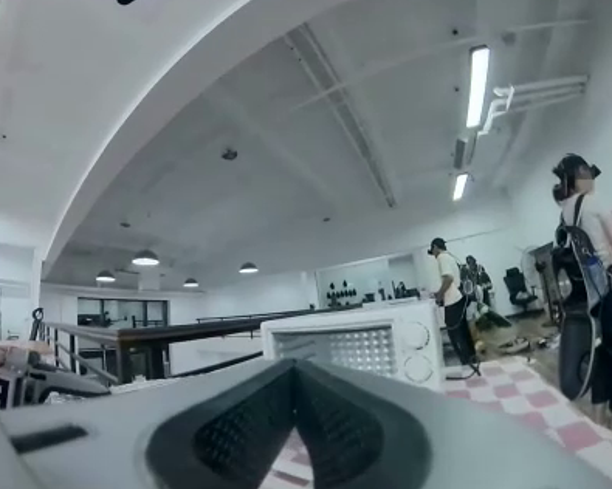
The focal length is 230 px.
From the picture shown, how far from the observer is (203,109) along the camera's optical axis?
8.464ft

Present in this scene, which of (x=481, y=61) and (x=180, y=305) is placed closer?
(x=481, y=61)

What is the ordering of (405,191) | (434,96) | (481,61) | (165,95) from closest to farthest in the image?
(165,95) < (481,61) < (434,96) < (405,191)

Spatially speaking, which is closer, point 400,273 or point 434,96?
point 434,96

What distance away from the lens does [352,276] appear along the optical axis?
5.40 m

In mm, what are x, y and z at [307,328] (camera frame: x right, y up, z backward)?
(4, -204, -544)

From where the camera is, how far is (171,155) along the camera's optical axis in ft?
10.68

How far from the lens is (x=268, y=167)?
396.5cm

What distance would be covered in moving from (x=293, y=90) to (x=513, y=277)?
18.084ft

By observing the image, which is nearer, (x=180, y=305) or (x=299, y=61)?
(x=299, y=61)

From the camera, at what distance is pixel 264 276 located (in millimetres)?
5697

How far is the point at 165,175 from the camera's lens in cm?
368.5

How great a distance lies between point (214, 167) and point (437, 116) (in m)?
3.64

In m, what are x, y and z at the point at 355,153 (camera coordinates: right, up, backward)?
(0.850, 1.555, -3.823)

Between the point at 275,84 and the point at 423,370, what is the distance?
299.2 centimetres

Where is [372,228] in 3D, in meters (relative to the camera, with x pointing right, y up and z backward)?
(1.604, 0.394, -5.516)

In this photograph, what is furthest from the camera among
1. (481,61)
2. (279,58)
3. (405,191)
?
(405,191)

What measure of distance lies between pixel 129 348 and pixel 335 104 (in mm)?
3084

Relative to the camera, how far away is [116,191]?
3.75 metres

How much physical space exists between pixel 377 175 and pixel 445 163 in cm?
141.5

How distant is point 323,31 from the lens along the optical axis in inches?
70.44

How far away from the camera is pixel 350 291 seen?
17.375ft

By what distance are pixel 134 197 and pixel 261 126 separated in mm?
3150
